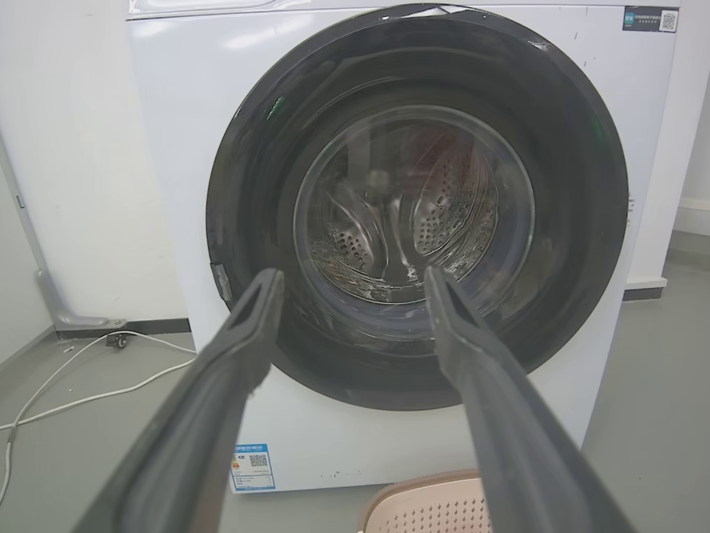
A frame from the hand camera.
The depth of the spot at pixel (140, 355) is 107.3 cm.
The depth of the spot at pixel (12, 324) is 98.7 cm.
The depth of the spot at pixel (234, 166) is 39.6 cm.
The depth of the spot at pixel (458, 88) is 37.8 cm.
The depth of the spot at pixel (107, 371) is 102.1 cm.
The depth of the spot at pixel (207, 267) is 46.4 cm.
